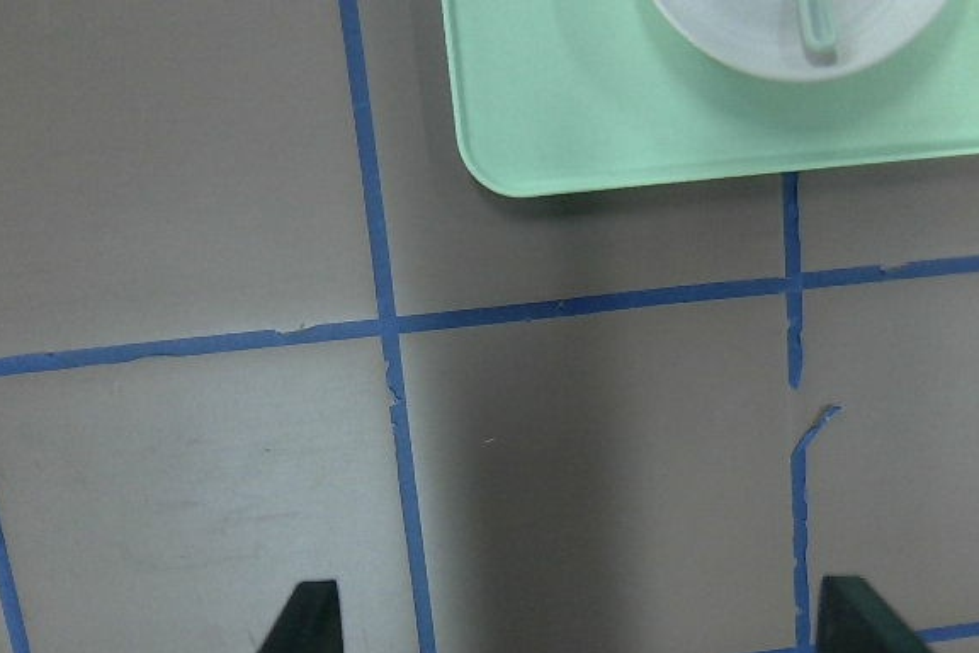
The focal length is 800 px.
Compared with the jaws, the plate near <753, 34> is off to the right.
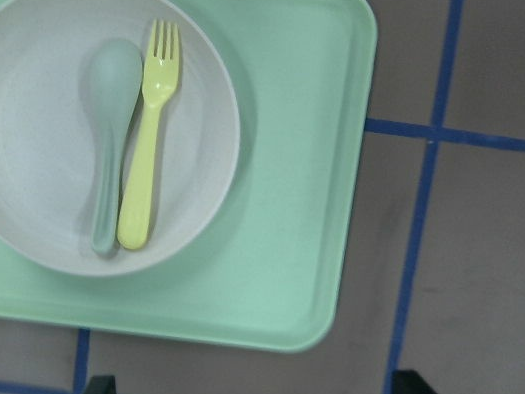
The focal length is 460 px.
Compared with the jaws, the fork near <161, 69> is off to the left.
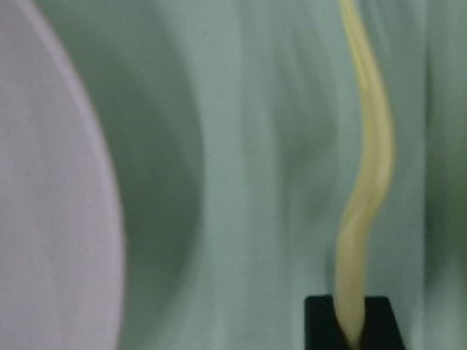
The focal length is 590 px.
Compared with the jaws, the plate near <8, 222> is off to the left.
